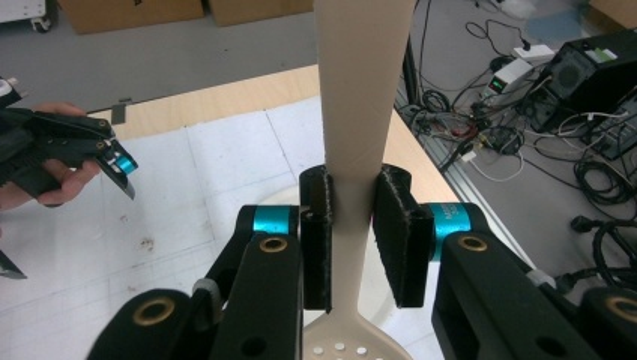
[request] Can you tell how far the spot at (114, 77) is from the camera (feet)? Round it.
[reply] Approximately 5 feet
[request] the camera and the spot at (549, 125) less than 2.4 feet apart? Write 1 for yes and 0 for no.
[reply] 0
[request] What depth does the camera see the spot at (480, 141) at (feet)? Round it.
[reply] Approximately 5 feet
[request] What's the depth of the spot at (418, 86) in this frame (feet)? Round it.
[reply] Approximately 5 feet
